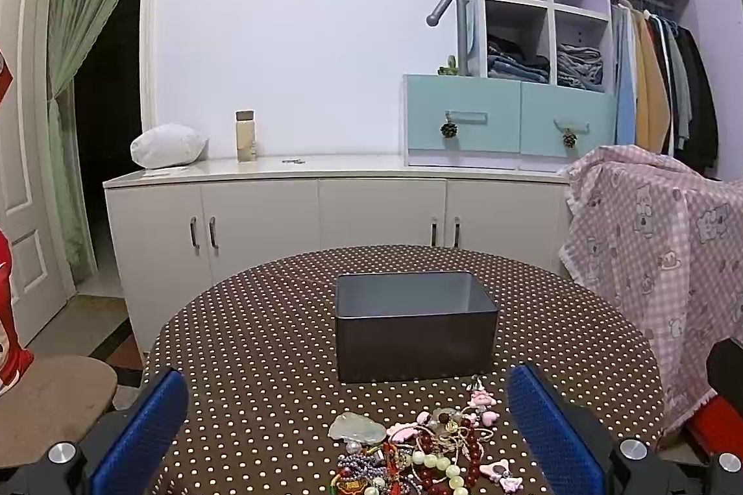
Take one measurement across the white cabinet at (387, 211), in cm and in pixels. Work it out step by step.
Physical span ≈ 36.8 cm
Opposite edges: (320, 214), (445, 209)
Span in pixels = √((445 - 320)² + (214 - 209)²) = 125 px
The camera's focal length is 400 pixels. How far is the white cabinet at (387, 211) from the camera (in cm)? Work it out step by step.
Distance = focal length × physical span / span in pixels = 400 × 36.8 / 125 = 117.8 cm
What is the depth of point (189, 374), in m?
0.350
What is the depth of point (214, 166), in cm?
137.7
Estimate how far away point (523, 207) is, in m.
1.124
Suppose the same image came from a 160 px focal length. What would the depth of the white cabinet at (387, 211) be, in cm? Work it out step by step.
Distance = focal length × physical span / span in pixels = 160 × 36.8 / 125 = 47.1 cm
